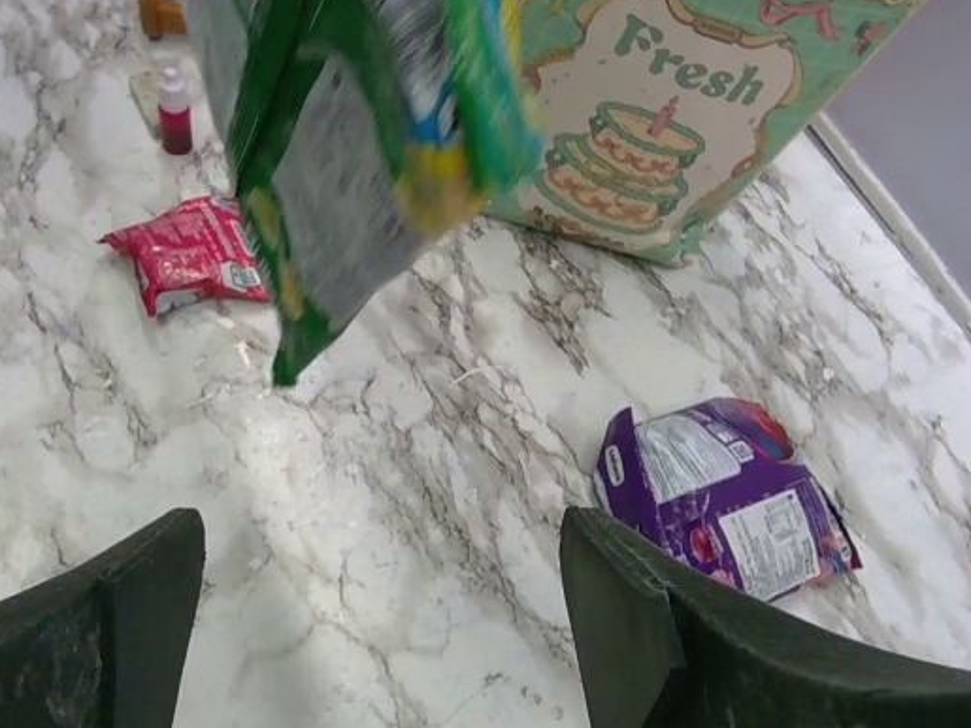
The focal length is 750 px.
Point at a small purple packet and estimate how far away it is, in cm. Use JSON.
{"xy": [707, 478], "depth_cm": 39.3}
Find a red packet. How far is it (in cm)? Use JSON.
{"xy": [193, 255], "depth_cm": 43.6}
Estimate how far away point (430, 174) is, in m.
0.14
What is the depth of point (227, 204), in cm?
48.0
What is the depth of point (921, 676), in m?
0.06
